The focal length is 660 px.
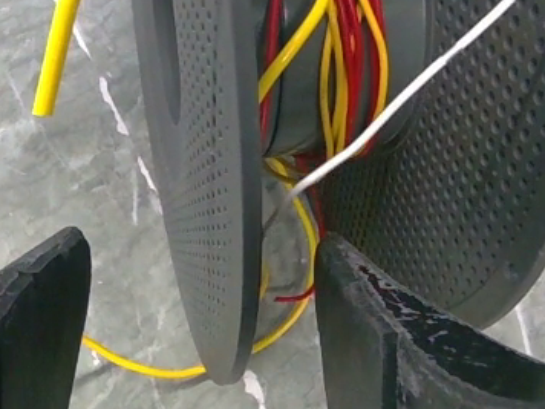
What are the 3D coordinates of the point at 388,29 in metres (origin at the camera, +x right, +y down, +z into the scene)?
(0.028, -0.043, 0.164)

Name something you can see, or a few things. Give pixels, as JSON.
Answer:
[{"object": "flange", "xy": [201, 88]}]

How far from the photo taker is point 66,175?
272 millimetres

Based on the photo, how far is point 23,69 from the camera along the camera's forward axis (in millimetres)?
284

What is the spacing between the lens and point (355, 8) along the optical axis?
15.7cm

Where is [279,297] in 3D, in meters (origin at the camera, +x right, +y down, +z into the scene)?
(0.002, 0.037, 0.267)

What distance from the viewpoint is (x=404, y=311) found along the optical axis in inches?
3.91

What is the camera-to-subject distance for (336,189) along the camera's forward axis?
0.786 feet

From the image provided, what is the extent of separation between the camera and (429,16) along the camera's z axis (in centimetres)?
16.4

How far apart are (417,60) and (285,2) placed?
1.50 inches

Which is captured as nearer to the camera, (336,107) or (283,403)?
(336,107)

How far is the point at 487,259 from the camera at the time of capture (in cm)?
15.8

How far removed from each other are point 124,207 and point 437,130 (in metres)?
0.147

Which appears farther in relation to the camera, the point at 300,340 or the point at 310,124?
the point at 300,340

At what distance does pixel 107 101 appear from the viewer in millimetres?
287

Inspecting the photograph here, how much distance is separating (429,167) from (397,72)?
0.027 m

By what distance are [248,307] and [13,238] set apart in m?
0.169

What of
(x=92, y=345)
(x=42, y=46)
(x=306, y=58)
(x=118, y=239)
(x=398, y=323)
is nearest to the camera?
(x=398, y=323)
